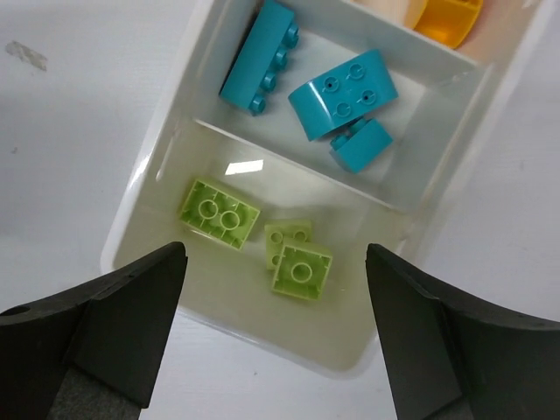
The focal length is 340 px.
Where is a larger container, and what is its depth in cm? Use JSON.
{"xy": [453, 92], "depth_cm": 19.3}
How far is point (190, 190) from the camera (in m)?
0.231
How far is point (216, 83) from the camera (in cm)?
19.7
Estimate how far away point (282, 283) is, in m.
0.220
